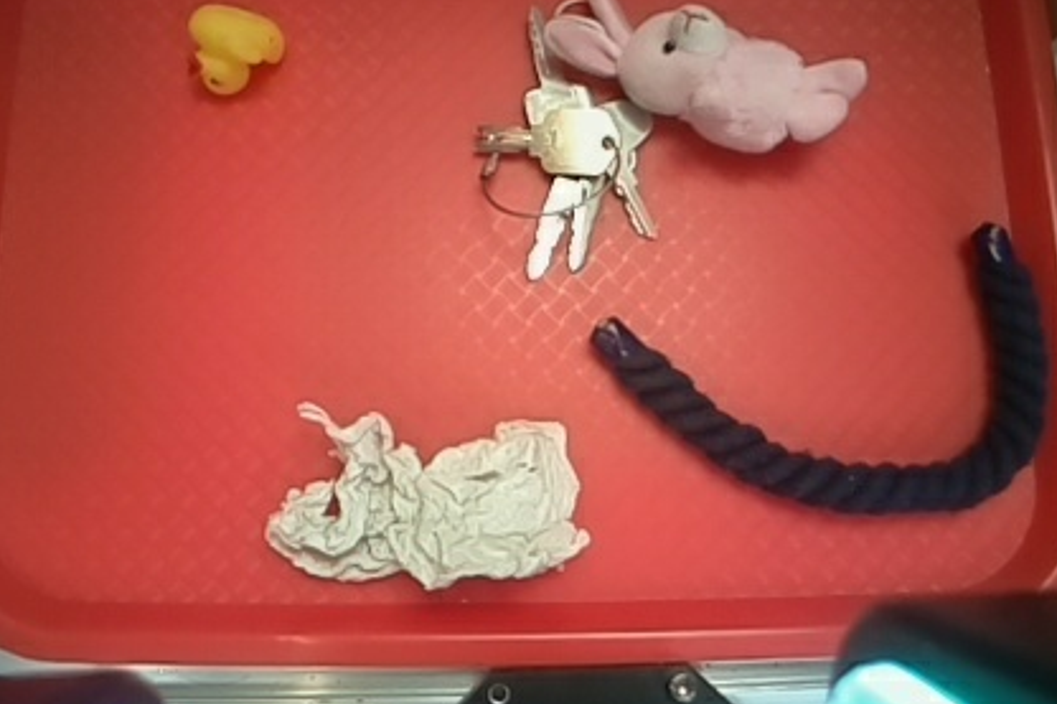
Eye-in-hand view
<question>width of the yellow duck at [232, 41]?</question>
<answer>3.0 cm</answer>
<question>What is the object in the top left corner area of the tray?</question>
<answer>A rubber duck</answer>
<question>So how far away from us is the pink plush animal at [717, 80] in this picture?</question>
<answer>27.2 cm</answer>
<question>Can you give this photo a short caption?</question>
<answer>A few everyday items and small toys lie scattered on a tray.</answer>
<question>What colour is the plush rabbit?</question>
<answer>Pink</answer>
